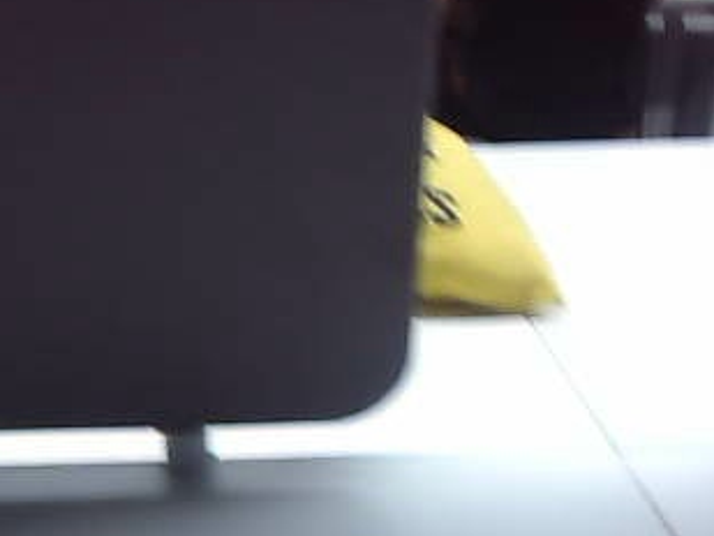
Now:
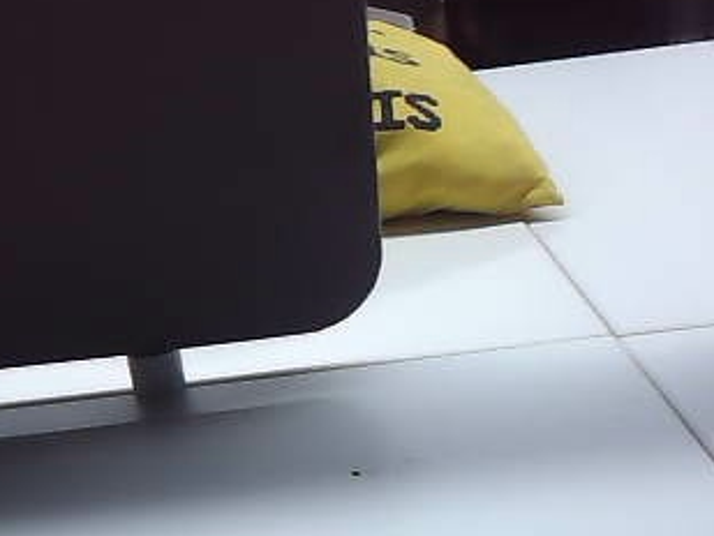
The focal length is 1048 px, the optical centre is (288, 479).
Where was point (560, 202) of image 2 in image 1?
[561, 302]
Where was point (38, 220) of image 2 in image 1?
[89, 301]
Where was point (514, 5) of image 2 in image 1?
[504, 69]
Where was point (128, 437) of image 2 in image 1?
[151, 511]
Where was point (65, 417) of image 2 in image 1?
[92, 482]
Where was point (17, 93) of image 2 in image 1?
[85, 185]
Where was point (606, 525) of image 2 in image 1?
out of view
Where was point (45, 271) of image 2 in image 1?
[90, 348]
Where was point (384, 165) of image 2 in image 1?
hidden
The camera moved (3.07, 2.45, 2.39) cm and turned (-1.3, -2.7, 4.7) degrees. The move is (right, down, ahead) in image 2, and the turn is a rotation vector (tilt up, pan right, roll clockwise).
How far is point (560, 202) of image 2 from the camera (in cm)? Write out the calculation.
In image 1: (561, 302)
Lens distortion: small
Without the rotation = (561, 302) rotated by (1.3, 2.7, -4.7) degrees = (599, 251)
Parallax in y = 251 − 202 = 49 px
Pixels from centre = 251 − 479 = -228 px
Depth = (focal length × move down − pixels from centre × move ahead) ÷ parallax = (1048 × 2.45 − (-228) × 2.39) ÷ 49 = (2567.6 − (-544.92)) ÷ 49 = 3112.52 ÷ 49 = 63.5 cm
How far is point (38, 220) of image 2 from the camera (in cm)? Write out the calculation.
In image 1: (89, 301)
Lens distortion: small
Without the rotation = (89, 301) rotated by (1.3, 2.7, -4.7) degrees = (124, 293)
Parallax in x = 124 − 38 = 86 px
Pixels from centre = 124 − 288 = -164 px
Depth = (focal length × move right − pixels from centre × move ahead) ÷ parallax = (1048 × 3.07 − (-164) × 2.39) ÷ 86 = (3217.36 − (-391.96)) ÷ 86 = 3609.32 ÷ 86 = 42.0 cm
